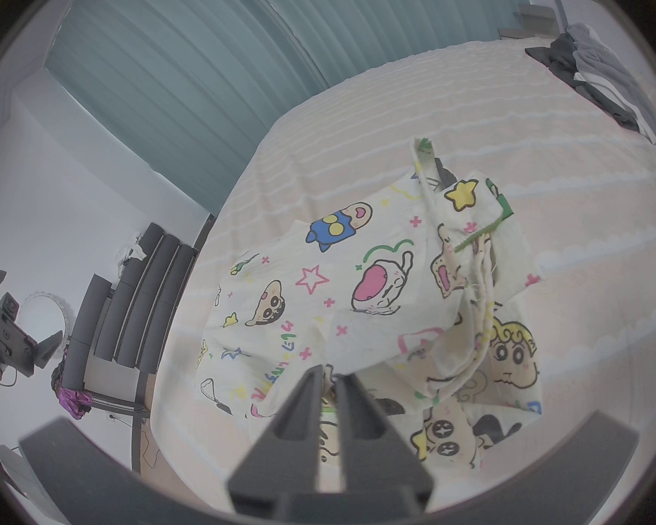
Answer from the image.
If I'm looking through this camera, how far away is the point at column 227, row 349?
14.9 centimeters
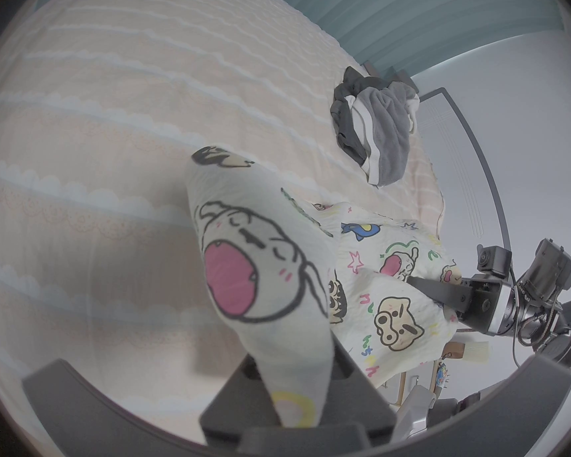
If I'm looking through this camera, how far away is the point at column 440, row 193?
65.6 centimeters
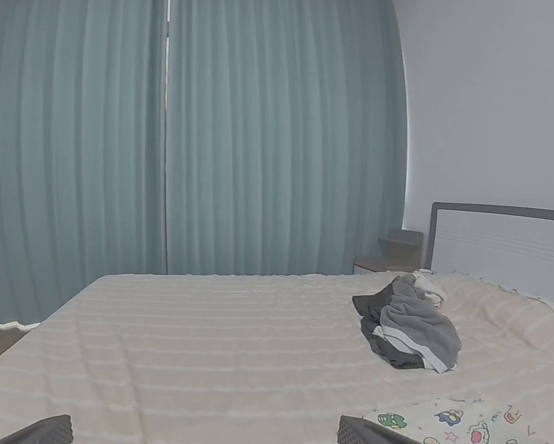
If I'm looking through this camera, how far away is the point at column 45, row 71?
133.3 centimeters
